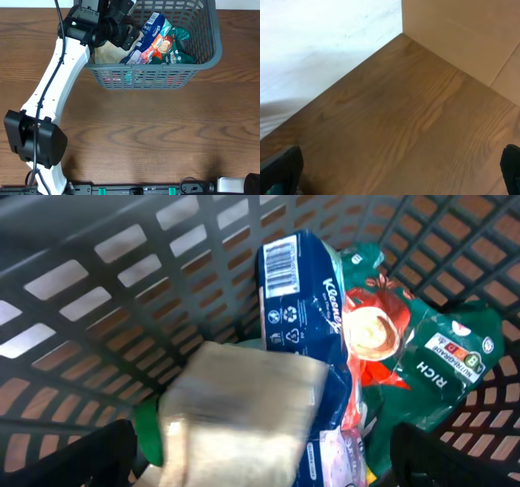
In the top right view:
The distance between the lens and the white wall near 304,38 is 47.2 cm.
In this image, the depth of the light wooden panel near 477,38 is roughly 48.3 cm.
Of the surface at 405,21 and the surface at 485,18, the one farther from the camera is the surface at 405,21.
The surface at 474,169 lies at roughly 45.9 cm from the camera.
